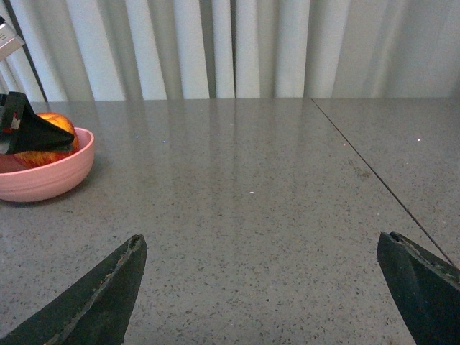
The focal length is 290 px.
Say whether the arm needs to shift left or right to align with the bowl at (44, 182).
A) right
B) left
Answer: B) left
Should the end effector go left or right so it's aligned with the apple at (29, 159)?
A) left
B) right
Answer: A) left
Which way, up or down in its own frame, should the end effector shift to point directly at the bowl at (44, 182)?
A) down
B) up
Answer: A) down
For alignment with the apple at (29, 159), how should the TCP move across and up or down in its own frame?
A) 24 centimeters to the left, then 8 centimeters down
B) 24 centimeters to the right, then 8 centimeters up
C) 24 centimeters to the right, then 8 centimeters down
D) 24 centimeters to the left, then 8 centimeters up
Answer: A) 24 centimeters to the left, then 8 centimeters down
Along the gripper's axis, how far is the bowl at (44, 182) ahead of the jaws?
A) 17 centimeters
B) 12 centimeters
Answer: A) 17 centimeters
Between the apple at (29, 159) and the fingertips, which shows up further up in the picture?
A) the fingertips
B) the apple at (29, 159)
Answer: B) the apple at (29, 159)
